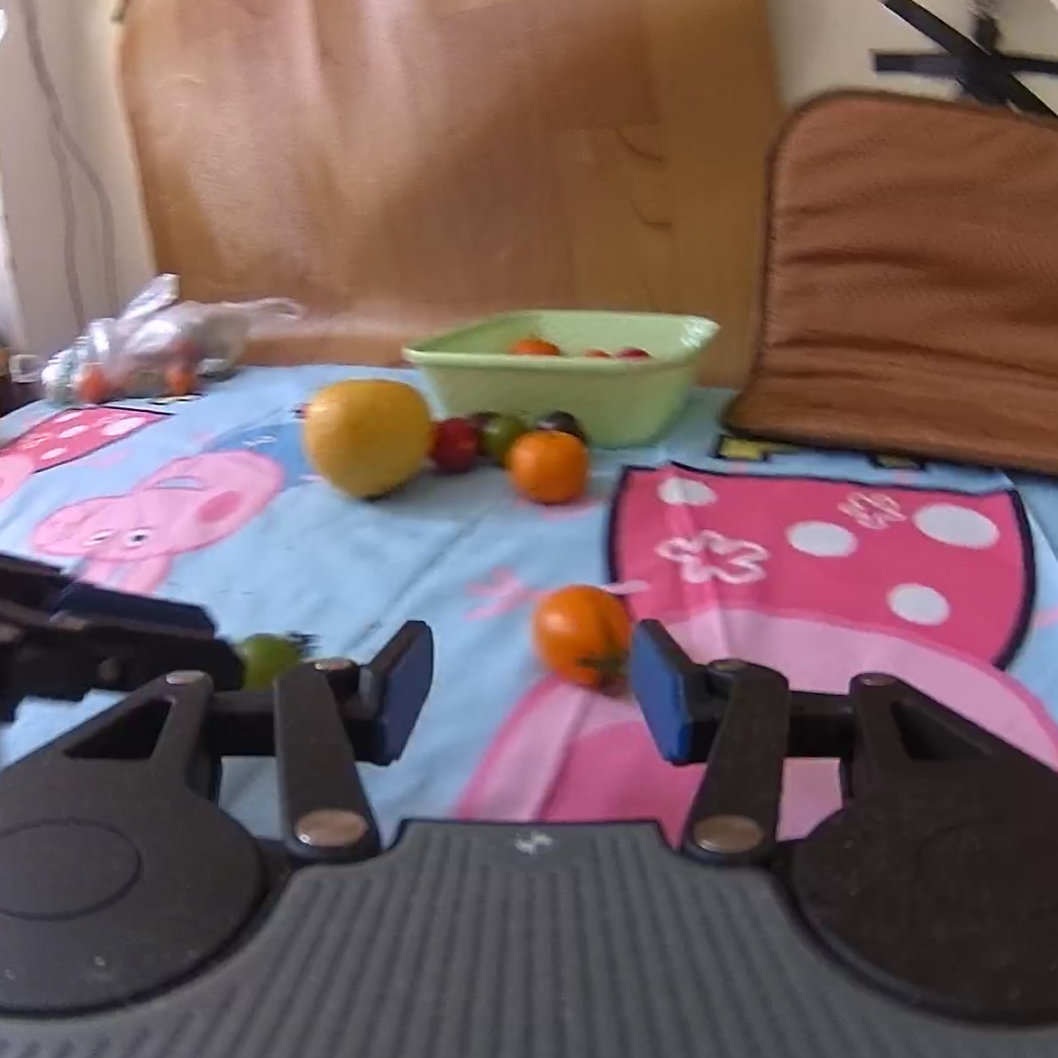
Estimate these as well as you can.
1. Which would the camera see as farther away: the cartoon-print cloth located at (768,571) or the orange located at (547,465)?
orange
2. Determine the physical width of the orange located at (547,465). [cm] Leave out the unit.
3.8
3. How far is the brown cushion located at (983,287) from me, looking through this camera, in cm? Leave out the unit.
38.0
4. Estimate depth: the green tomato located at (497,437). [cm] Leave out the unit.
34.8
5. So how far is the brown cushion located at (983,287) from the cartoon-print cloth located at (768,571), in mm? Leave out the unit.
318
